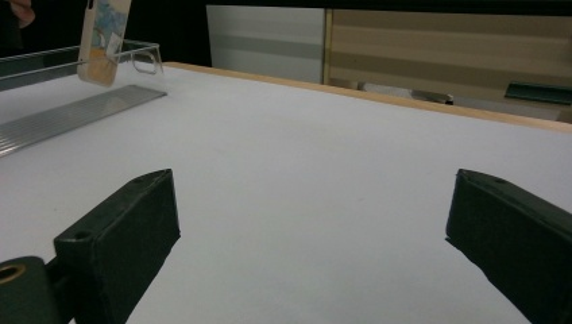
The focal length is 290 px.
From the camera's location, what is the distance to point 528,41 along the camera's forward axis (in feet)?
3.575

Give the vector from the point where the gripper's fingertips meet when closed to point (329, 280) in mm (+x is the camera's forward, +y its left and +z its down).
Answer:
(63, -18, 64)

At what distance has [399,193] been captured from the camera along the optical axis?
243mm

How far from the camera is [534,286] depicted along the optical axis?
0.221 ft

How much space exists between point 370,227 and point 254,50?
1.621 meters

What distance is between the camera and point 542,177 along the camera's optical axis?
0.257 metres

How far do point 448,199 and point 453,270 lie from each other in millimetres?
74

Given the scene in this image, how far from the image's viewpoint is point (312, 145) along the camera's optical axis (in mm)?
315

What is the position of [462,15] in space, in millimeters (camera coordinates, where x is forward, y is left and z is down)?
(1148, -697, -577)

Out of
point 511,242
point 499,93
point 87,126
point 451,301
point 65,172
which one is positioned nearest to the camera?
point 511,242

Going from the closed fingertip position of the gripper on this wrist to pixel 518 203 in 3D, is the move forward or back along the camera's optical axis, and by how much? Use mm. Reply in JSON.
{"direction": "back", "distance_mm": 41}

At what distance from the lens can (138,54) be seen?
1.295ft

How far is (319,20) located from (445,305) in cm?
146.6

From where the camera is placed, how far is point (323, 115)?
379 millimetres

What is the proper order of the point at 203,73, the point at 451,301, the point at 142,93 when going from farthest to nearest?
the point at 203,73 → the point at 142,93 → the point at 451,301

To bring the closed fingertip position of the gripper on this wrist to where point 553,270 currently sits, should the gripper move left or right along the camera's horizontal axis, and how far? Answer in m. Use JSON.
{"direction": "right", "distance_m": 0.049}

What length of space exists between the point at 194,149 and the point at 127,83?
174mm

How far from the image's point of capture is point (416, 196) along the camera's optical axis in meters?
0.240

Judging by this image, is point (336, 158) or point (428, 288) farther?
point (336, 158)

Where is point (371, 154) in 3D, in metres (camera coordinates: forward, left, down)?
(0.296, -0.087, -0.007)

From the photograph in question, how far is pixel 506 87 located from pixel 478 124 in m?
1.124

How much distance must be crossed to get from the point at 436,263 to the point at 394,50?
135.8 centimetres

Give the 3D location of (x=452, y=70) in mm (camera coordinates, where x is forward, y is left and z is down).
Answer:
(1270, -728, -396)

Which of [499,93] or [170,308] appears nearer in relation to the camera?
[170,308]

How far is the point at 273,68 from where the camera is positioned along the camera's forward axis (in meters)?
1.655

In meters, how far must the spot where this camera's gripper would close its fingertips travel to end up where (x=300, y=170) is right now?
0.162

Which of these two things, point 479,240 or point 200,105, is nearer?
point 479,240
